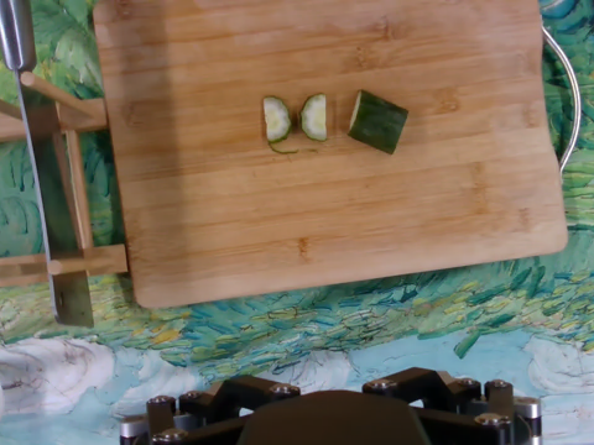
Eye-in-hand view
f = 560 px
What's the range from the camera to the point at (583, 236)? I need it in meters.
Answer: roughly 0.435 m
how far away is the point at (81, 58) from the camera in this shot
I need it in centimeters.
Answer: roughly 45.5 cm
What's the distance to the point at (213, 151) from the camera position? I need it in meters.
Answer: roughly 0.435 m
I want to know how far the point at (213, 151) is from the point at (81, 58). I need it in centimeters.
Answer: roughly 13.0 cm
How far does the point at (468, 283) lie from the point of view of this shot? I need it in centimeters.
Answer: roughly 44.1 cm
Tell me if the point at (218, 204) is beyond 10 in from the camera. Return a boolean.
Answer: true
